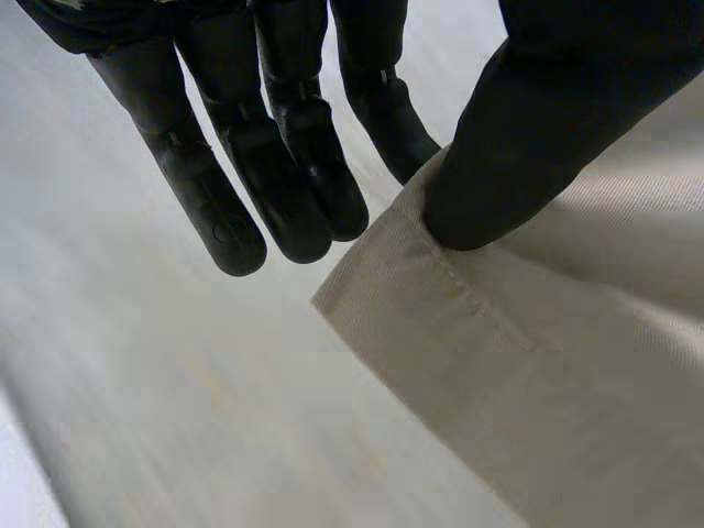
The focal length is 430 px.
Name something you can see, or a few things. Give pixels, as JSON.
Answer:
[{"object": "beige trousers", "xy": [528, 374]}]

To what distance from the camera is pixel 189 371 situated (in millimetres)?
601

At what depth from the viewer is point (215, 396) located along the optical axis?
593mm

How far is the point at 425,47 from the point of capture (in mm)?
634

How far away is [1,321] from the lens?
2.059 feet

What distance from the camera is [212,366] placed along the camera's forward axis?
0.599 m

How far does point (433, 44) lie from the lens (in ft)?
2.082

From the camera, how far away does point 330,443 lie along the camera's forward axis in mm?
571

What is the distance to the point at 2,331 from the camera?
0.625 m
